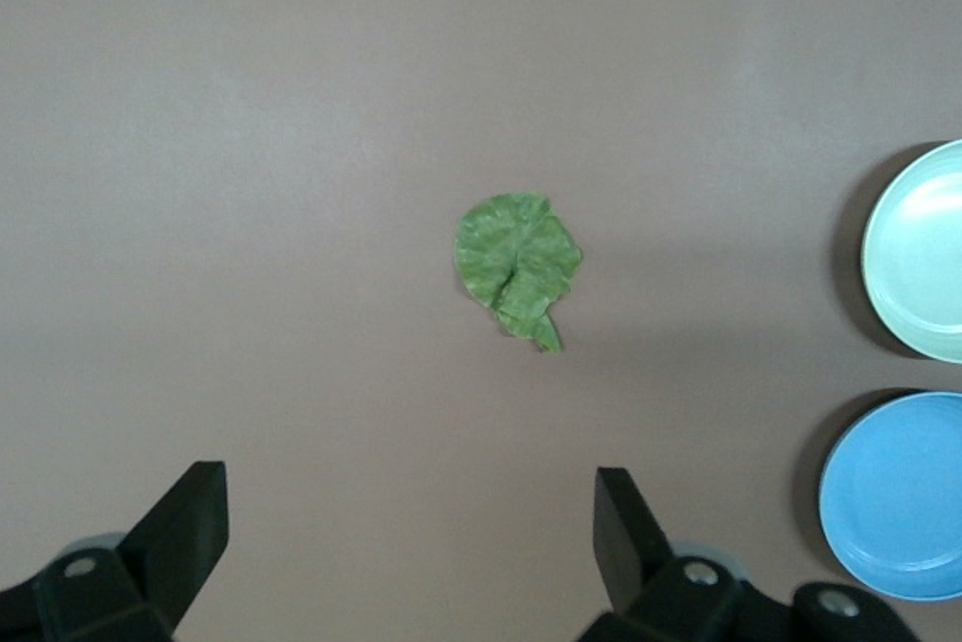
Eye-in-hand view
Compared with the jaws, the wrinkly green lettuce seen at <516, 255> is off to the right.
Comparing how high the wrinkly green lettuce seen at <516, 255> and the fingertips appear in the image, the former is higher.
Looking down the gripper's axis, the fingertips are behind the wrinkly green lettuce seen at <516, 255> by 15.9 inches.
